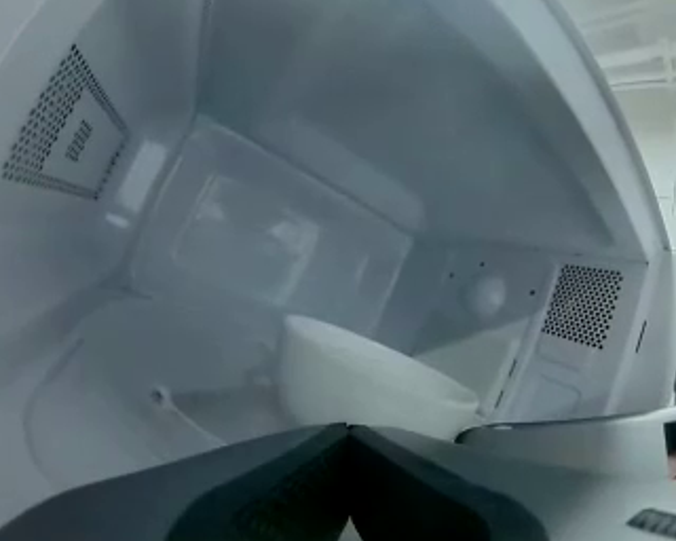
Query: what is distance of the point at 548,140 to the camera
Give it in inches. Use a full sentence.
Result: The estimated depth of the point at 548,140 from the camera is 4.6 inches.
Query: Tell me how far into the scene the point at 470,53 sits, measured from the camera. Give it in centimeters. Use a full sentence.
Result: In this image, the depth of the point at 470,53 is roughly 9.5 centimeters.
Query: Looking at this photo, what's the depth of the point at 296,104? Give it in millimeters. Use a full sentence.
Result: Seen from the camera, the point at 296,104 lies at a depth of 200 millimeters.
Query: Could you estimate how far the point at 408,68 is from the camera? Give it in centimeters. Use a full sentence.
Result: The distance between the lens and the point at 408,68 is 11.9 centimeters.
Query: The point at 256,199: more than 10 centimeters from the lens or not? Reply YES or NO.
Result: YES
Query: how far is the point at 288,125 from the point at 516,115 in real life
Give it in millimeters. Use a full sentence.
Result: The Euclidean distance from the point at 516,115 to the point at 288,125 measures 181 millimeters.
